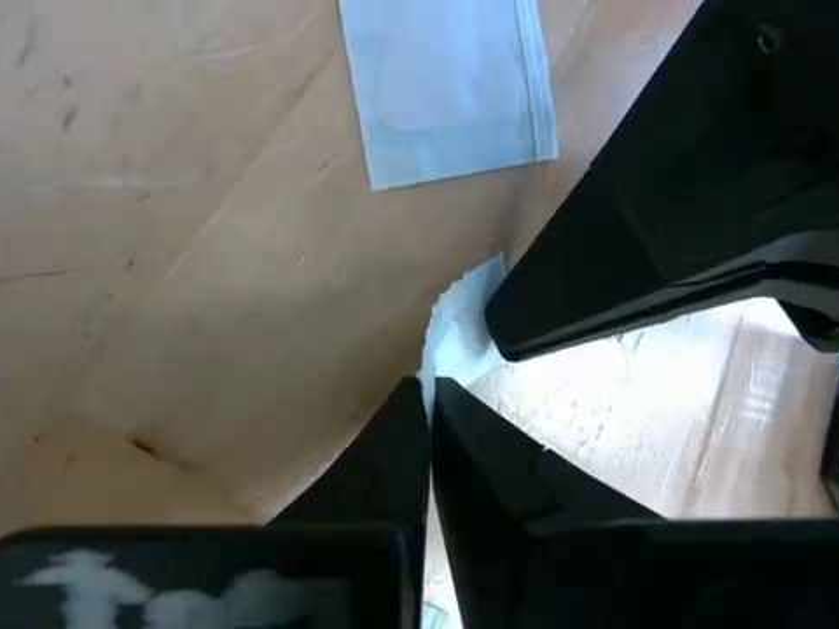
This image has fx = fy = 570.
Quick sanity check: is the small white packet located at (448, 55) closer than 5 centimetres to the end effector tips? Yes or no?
No
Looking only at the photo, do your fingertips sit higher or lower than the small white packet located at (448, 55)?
Lower
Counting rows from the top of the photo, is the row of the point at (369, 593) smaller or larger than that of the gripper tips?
Larger
